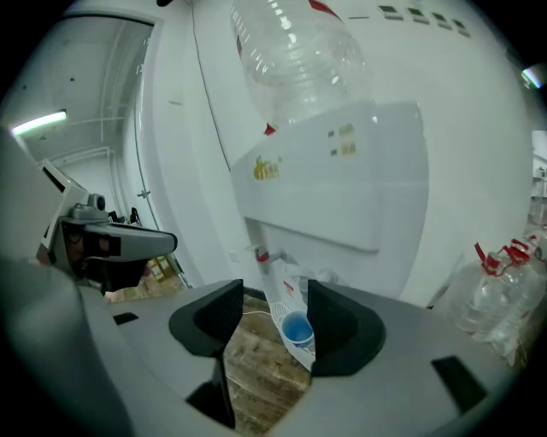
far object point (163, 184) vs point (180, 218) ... Point (180, 218)
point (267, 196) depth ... 16.4 centimetres
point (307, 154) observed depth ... 9.7 centimetres
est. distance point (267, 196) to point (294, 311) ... 24.8 centimetres
